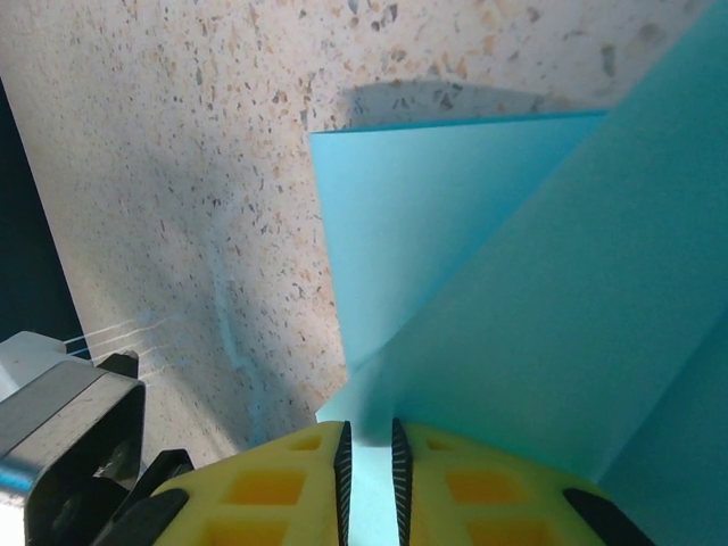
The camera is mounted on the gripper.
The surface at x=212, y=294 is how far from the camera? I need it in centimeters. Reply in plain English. I'd say 17.9 centimetres.
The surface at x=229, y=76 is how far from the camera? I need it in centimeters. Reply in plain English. I'd say 12.2 centimetres.
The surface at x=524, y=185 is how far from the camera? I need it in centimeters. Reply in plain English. I'd say 6.3 centimetres.
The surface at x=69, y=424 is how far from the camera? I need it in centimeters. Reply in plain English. I'd say 10.3 centimetres.
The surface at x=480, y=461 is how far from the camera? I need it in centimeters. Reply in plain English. I'd say 7.1 centimetres.
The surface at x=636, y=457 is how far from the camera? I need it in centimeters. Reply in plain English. I'd say 6.4 centimetres.
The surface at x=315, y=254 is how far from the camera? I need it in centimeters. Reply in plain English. The camera is 11.5 centimetres from the surface at x=315, y=254.
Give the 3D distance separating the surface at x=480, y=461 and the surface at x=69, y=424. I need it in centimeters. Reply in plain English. Looks like 9.3 centimetres.
